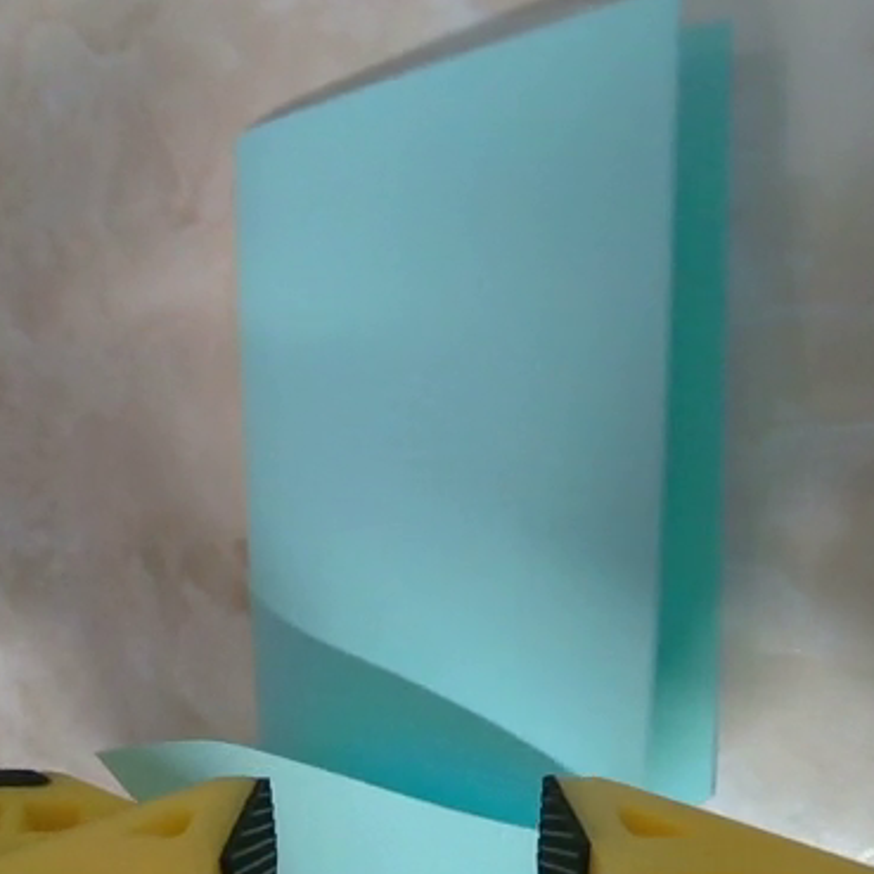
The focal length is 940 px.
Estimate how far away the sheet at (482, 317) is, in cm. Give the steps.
Physical size ≈ 11.8 cm
Edge pixels: (482, 48), (482, 813)
Size in the image = 813 − 48 = 765 px
Depth = focal length × physical size / size in the image = 940 × 11.8 / 765 = 14.5 cm
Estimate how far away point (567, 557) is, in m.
0.135
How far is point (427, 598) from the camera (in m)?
0.155
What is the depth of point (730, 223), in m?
0.113
